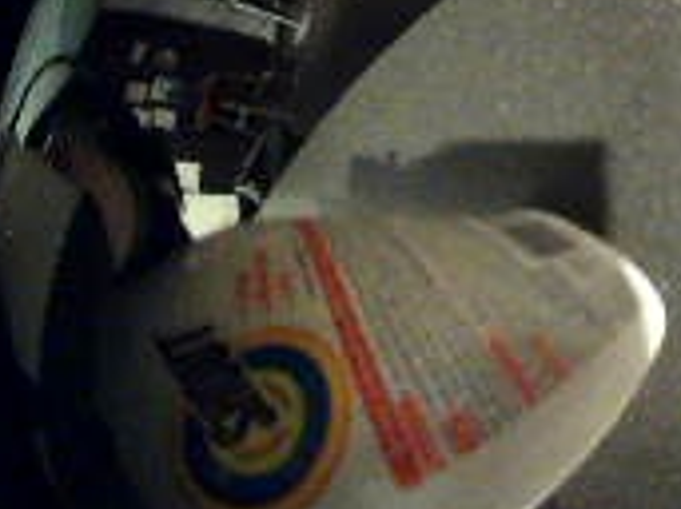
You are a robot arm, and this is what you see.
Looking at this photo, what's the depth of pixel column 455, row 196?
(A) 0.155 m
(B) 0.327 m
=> (A) 0.155 m
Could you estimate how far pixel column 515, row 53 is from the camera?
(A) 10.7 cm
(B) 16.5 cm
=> (A) 10.7 cm
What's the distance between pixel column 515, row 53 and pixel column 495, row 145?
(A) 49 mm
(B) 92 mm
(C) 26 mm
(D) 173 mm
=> (A) 49 mm
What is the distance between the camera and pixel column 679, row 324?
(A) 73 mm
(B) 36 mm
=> (A) 73 mm
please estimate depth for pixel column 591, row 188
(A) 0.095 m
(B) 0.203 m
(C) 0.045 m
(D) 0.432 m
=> (A) 0.095 m
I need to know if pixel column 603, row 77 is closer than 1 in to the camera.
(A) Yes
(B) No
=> (B) No
